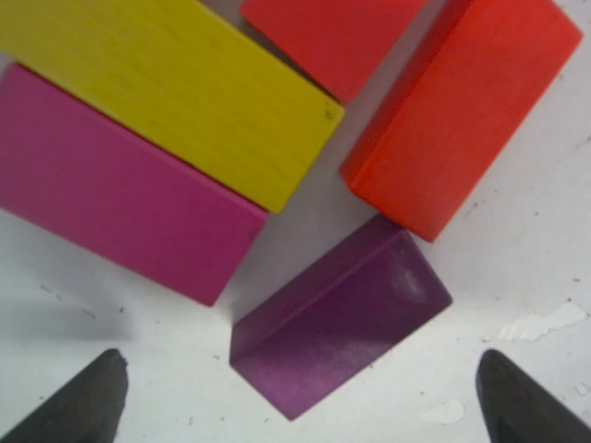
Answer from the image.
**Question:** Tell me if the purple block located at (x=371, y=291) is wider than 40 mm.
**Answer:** nope

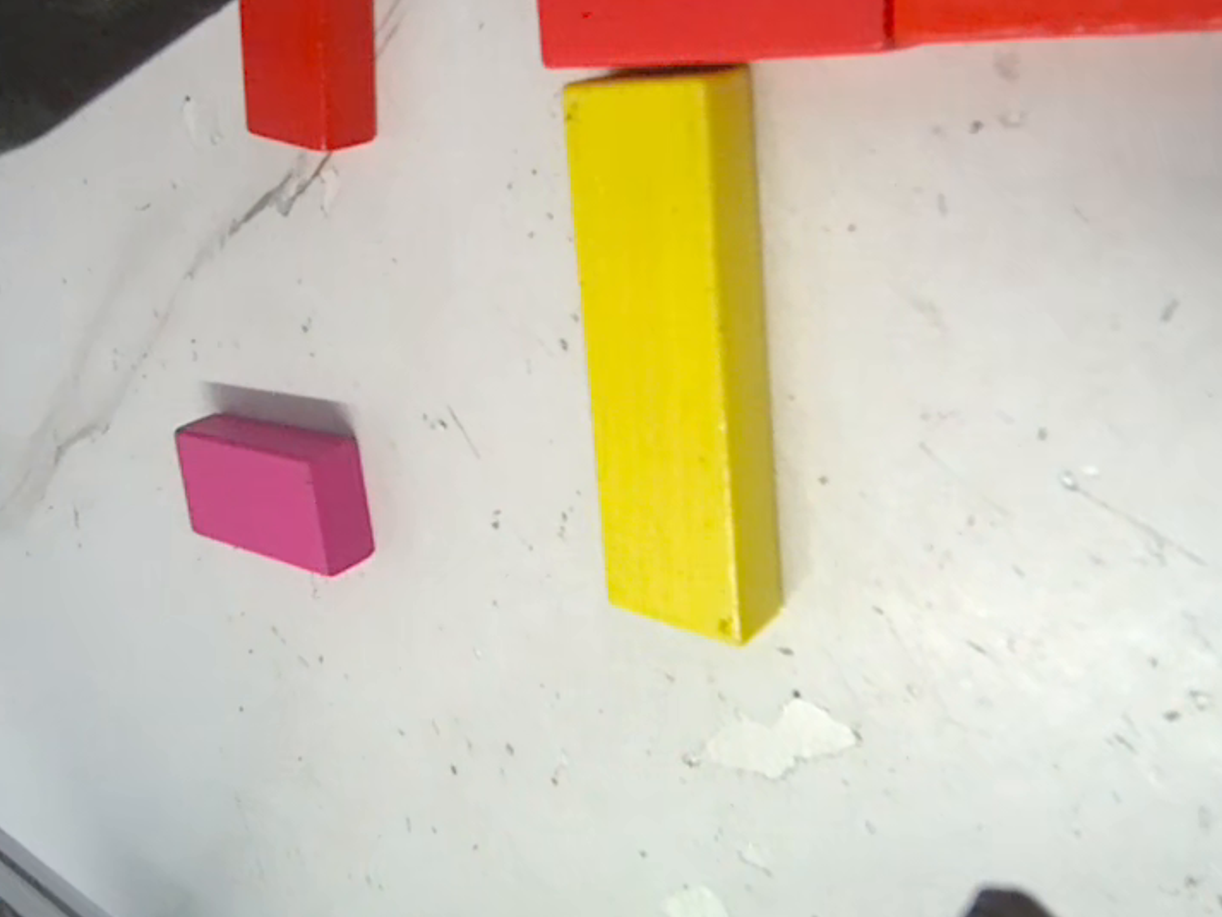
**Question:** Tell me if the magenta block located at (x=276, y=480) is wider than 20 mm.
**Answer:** yep

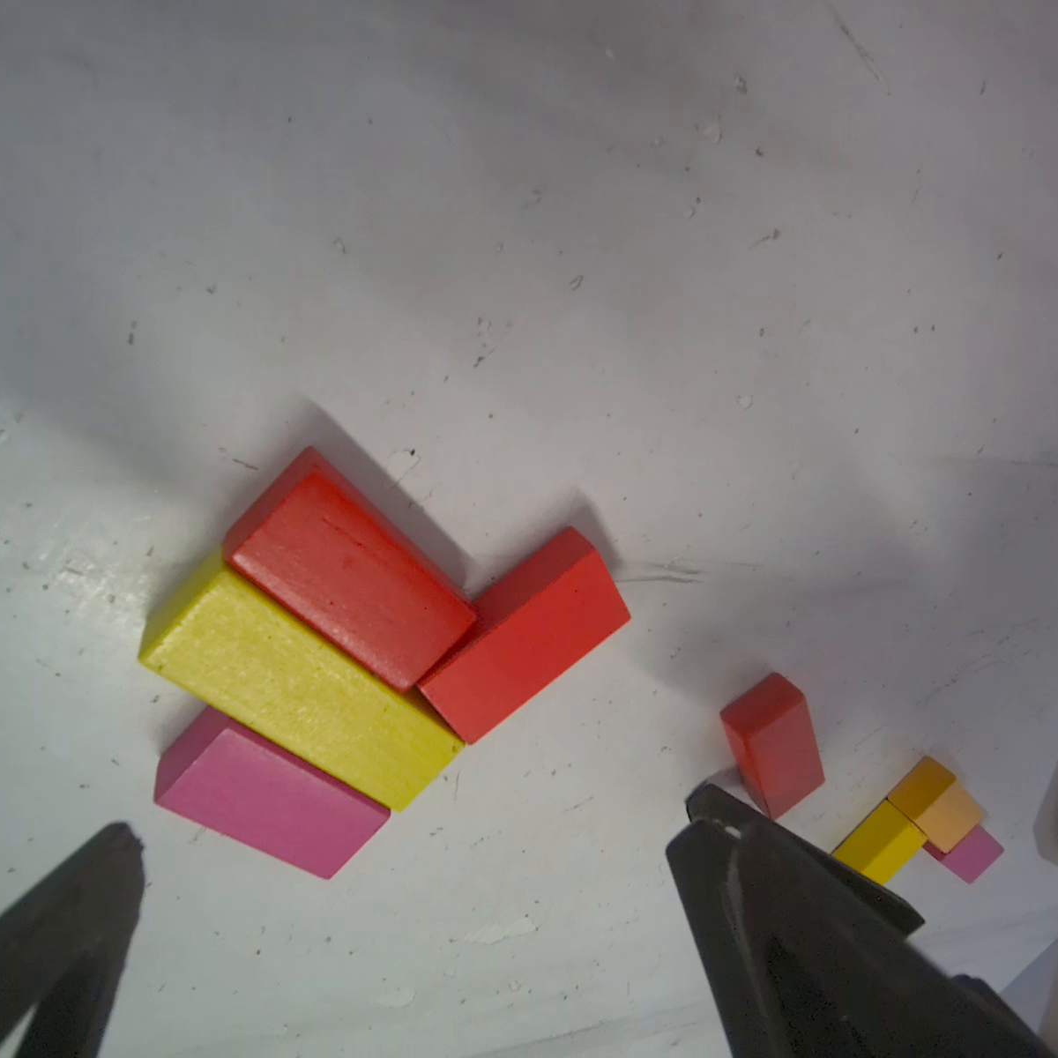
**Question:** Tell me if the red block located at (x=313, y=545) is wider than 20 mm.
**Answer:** yep

